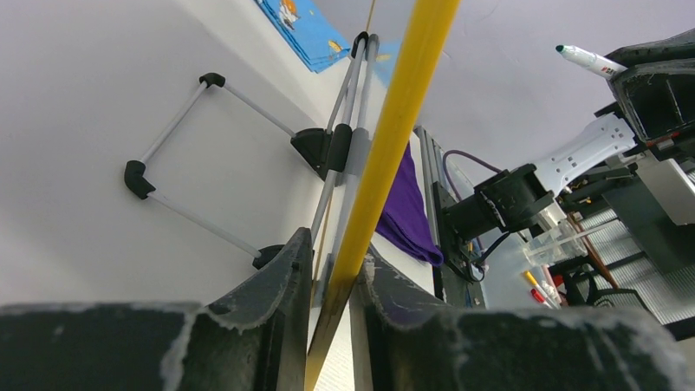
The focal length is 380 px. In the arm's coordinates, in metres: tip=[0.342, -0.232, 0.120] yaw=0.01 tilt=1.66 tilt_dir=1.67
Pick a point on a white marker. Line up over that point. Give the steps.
White marker: pixel (586, 59)
Where the gripper would land: (188, 328)
Error right in the picture: about 0.097 m
Error up in the picture: about 0.111 m
Picture right, in the arm's axes = (cos(yaw), sin(yaw)) = (cos(0.01), sin(0.01)) = (1.000, 0.010)
Picture up, in the arm's axes = (-sin(yaw), cos(yaw)) = (-0.010, 1.000)
Move = error right * picture right + error up * picture up = 0.097 * (1.000, 0.010) + 0.111 * (-0.010, 1.000) = (0.096, 0.112) m
New position = tip + move = (0.342, -0.232) + (0.096, 0.112) = (0.438, -0.120) m
Length of the move = sqrt(0.096^2 + 0.112^2) = 0.148 m
Lined up already (within 0.02 m)? 0.148 >= 0.02, so no
